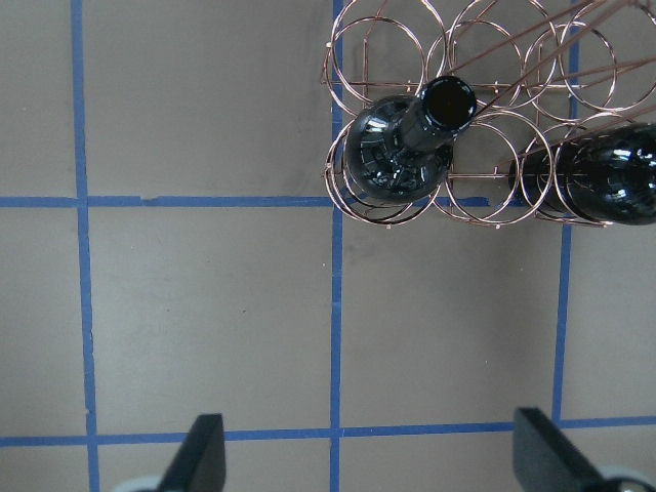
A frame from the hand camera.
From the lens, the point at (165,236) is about 45.8 cm away.
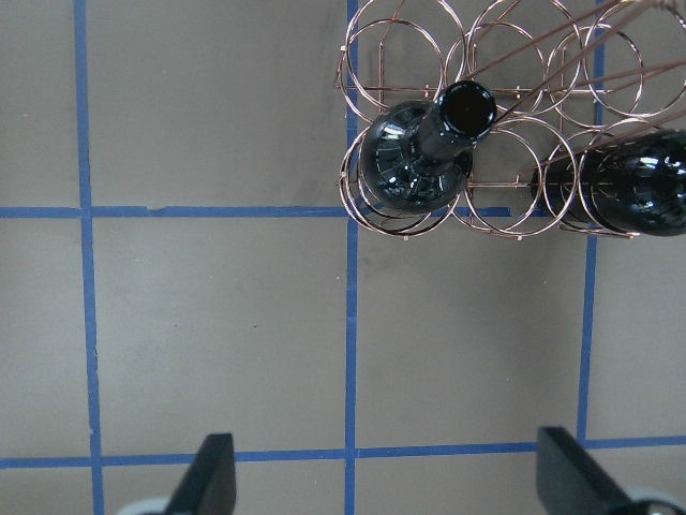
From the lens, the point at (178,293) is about 46.3 cm away.
